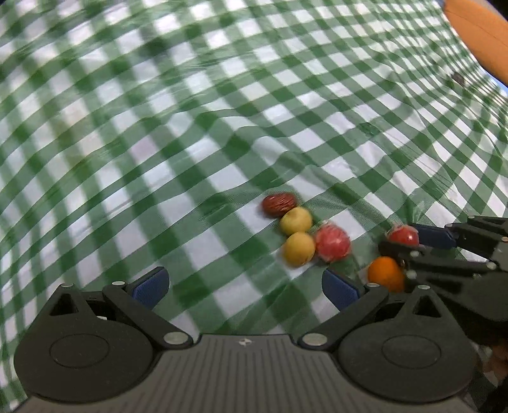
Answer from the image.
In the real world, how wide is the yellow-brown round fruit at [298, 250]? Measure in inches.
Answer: 1.1 inches.
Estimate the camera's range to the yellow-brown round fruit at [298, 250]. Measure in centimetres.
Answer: 18.3 centimetres.
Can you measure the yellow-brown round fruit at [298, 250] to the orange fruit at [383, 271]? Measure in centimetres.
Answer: 7.2 centimetres.
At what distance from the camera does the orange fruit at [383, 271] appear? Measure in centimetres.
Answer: 15.6 centimetres.
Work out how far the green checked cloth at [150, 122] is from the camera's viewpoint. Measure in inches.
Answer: 11.6 inches.
